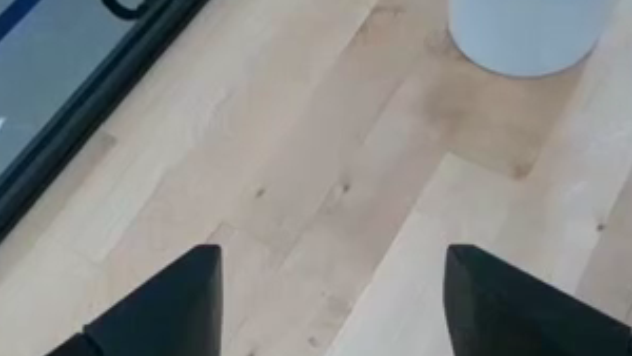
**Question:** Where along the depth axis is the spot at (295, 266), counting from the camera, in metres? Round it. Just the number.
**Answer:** 0.38

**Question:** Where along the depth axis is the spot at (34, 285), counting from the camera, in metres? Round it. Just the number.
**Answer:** 0.40

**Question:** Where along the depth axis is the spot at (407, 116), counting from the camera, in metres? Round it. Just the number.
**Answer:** 0.42

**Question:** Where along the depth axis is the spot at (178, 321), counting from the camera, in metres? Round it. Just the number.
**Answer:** 0.08

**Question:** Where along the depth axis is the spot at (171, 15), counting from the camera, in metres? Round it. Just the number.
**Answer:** 0.47

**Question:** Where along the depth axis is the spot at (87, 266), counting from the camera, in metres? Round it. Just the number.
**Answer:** 0.40

